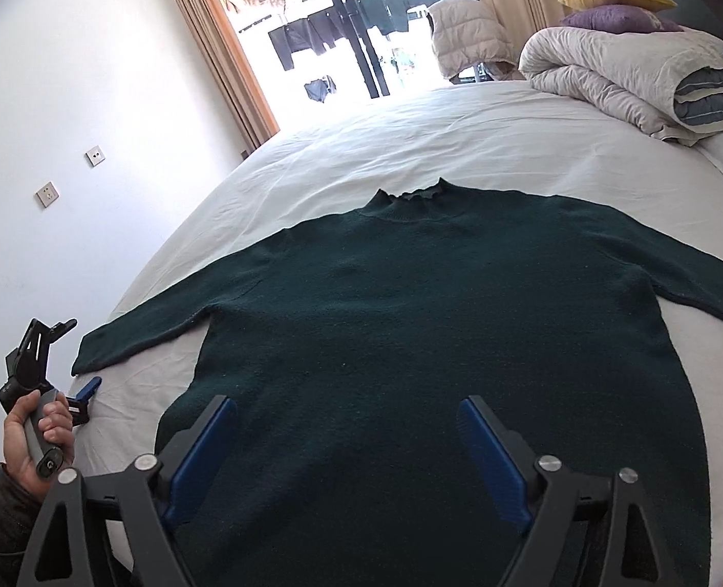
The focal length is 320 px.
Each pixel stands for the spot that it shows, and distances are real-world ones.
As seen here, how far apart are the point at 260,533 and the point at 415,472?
0.365 feet

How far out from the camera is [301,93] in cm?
303.6

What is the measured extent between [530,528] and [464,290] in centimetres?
22.8

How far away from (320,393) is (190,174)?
1875 millimetres

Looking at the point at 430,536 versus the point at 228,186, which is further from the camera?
the point at 228,186

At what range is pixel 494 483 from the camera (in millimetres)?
75

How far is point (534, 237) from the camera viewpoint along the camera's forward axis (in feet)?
0.930

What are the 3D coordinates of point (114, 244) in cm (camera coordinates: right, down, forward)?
(-108.6, -23.8, 106.7)

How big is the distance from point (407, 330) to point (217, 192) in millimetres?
735

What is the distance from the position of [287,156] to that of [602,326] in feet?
2.768

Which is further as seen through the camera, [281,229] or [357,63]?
[357,63]

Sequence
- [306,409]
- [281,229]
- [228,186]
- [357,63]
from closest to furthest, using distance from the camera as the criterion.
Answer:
[306,409], [281,229], [228,186], [357,63]

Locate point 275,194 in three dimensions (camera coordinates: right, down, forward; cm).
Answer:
(-17.0, -20.0, 59.2)

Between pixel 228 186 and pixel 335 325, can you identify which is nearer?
pixel 335 325

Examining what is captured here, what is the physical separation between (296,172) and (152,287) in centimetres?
40.1

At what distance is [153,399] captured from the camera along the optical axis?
10.95 inches

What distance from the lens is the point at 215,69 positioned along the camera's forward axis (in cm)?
168.9

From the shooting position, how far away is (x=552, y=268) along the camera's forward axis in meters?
0.249

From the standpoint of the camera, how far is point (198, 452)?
0.230 ft

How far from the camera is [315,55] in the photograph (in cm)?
272.2

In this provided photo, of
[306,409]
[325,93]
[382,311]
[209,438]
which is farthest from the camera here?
[325,93]

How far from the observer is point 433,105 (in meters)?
0.886

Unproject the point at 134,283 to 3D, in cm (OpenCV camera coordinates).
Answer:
(-45.3, -2.7, 51.2)
